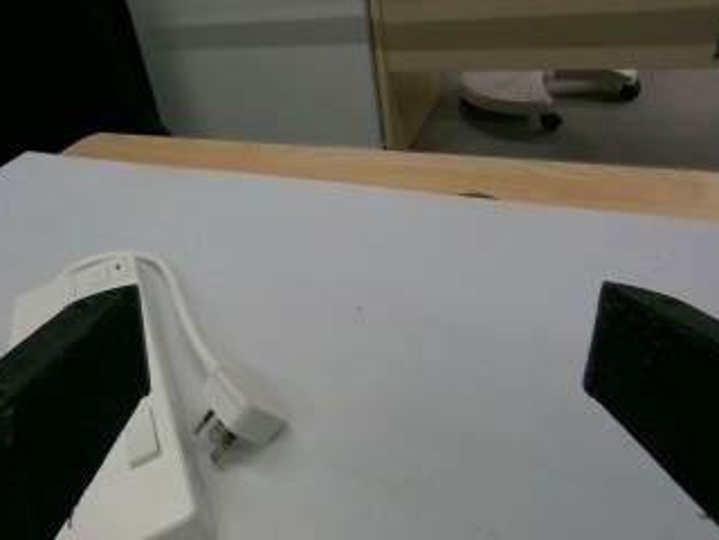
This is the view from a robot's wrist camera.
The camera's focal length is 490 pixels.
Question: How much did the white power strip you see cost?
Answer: I can't tell from the photo.

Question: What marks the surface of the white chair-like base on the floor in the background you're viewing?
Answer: It is dotted with small dark spots or holes.

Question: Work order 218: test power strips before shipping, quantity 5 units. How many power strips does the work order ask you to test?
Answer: 5 units

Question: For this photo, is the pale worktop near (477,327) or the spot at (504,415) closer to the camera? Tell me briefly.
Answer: The spot at (504,415) is nearer.

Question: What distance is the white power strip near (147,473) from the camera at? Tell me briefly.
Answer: Maybe 208mm.

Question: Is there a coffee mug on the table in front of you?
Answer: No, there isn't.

